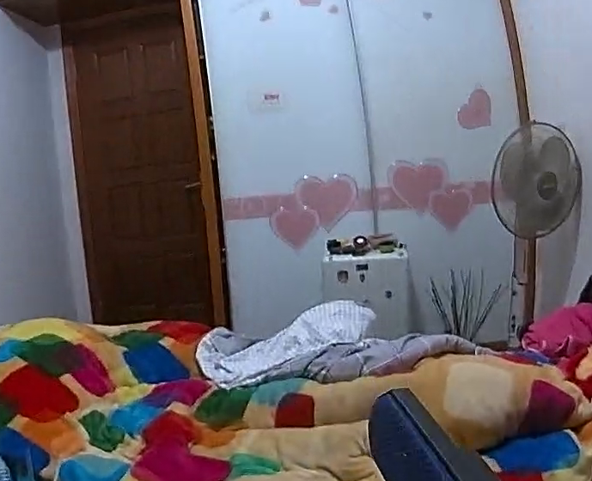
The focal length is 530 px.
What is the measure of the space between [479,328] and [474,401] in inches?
63.32

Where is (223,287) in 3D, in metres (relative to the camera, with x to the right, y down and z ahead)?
(-0.326, 0.212, 2.393)

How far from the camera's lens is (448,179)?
2.312m

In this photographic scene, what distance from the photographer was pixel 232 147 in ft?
7.663

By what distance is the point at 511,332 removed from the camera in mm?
2187

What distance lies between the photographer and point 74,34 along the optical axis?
281.5 centimetres

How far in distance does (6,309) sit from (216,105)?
53.92 inches

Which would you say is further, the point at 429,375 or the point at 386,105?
the point at 386,105

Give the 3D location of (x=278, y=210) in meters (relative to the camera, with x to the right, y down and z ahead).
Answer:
(-0.076, -0.131, 2.368)

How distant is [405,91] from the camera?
2.276 metres

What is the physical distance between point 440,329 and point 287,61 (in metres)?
1.365

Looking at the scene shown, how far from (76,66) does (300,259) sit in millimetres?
1772

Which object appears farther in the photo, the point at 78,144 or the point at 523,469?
the point at 78,144

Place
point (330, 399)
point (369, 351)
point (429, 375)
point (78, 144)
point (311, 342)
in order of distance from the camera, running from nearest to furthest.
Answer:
point (429, 375) < point (330, 399) < point (369, 351) < point (311, 342) < point (78, 144)

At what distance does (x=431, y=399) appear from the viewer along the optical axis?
84.3 cm

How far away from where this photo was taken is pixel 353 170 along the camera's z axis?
7.652 feet

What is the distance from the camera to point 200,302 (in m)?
2.992

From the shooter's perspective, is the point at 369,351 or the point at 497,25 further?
the point at 497,25

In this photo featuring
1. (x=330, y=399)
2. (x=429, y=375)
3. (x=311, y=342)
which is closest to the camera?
(x=429, y=375)

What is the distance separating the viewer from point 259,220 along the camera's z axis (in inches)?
93.45

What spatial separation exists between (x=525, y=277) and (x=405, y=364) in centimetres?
122.6

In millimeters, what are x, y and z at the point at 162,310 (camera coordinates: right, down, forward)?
(-767, 409, 3007)

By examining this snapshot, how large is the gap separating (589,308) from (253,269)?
1485 mm
